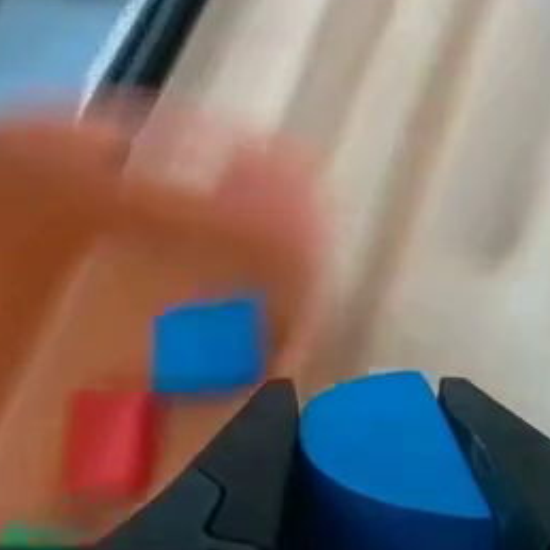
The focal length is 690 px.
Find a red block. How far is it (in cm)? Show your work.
Location: (114, 416)
Edges: (110, 391), (110, 497)
Apparent span = 497 - 391 = 106 px
Actual span ≈ 3.7 cm
Distance from the camera = focal length · actual span / apparent span = 690 · 3.7 / 106 = 24.1 cm
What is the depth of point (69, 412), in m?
0.250
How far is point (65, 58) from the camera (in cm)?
171.5
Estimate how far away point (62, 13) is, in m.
1.781
